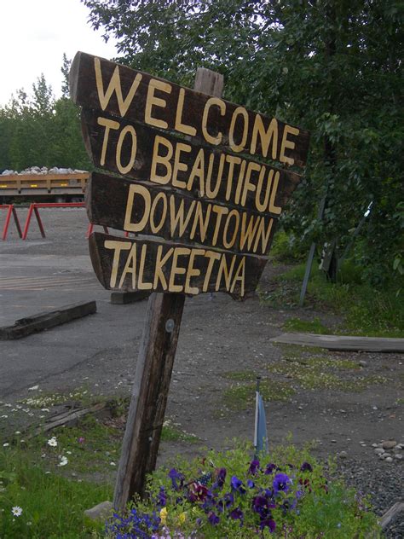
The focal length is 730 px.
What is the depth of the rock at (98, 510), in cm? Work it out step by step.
Endpoints: (85, 516), (112, 503)
Actual size ≈ 15.9 cm
Apparent size = √((112 - 85)² + (516 - 503)²) = 30 px
Distance from the camera = focal length · actual size / apparent size = 730 · 15.9 / 30 = 386.9 cm
